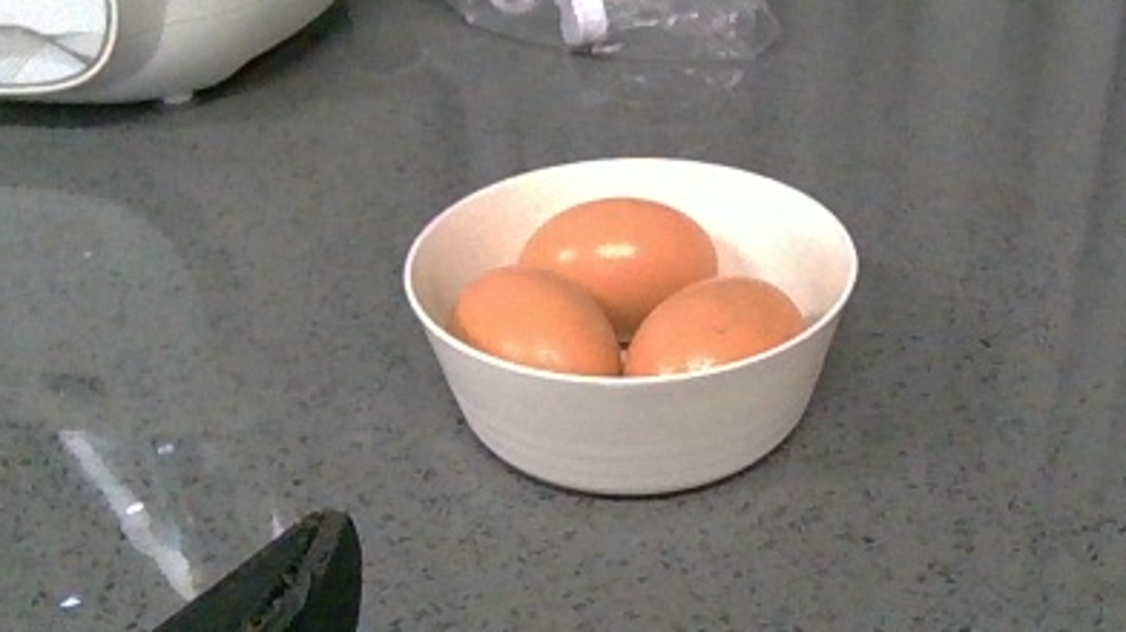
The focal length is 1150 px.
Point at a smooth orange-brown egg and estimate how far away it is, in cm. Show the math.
Pixel: (527, 317)
Edges: (457, 296), (615, 341)
Size in pixels = √((615 − 457)² + (341 − 296)²) = 164 px
Real size ≈ 4.4 cm
Depth = focal length × real size ÷ size in pixels = 1150 × 4.4 ÷ 164 = 30.9 cm
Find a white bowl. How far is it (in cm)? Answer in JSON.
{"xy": [630, 438], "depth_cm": 27.1}
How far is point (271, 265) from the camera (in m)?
0.398
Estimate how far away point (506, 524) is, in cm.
28.5
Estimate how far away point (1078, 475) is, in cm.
30.3
